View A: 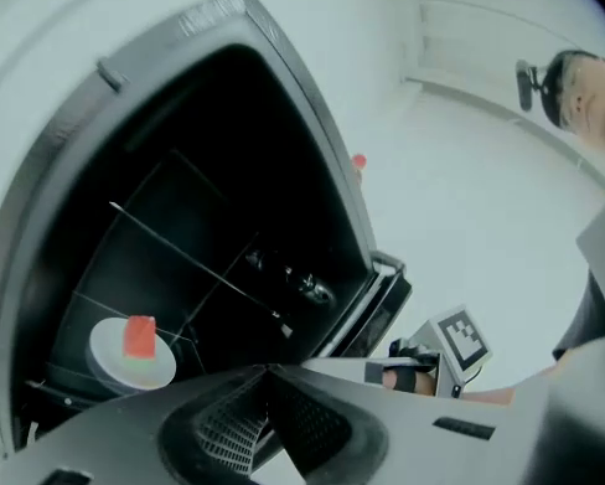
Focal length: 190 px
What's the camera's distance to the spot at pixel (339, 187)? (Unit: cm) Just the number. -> 19.4
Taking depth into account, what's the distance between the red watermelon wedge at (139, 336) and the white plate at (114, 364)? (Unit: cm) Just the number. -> 6.0
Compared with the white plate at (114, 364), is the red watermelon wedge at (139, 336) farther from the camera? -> yes
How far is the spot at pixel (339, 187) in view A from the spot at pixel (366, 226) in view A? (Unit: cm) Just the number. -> 8.4
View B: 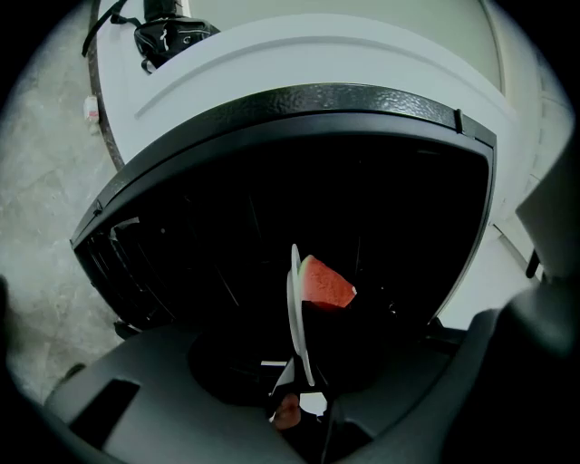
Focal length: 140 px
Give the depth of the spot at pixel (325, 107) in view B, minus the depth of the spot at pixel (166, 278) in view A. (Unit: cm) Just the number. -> -28.1
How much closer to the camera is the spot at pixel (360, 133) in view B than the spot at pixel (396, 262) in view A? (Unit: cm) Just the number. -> 23.0
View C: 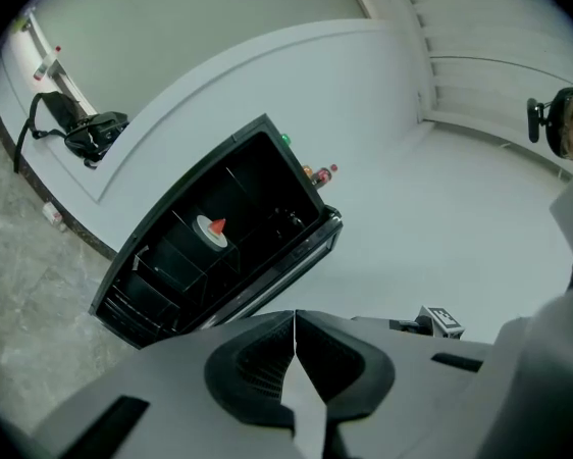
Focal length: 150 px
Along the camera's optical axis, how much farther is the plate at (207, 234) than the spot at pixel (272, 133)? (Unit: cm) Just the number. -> 12.6
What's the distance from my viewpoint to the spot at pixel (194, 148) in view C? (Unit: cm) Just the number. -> 62.0
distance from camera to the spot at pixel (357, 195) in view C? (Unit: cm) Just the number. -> 98.1
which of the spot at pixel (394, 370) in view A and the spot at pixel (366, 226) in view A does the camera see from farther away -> spot at pixel (366, 226) in view A
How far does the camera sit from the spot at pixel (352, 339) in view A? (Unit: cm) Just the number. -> 27.4
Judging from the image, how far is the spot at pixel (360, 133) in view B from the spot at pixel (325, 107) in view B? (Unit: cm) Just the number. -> 3.3
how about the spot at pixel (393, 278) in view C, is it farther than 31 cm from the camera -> yes
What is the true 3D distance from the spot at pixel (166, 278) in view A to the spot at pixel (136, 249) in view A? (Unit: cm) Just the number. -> 9.5
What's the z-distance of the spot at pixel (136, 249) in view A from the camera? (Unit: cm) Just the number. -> 28.3
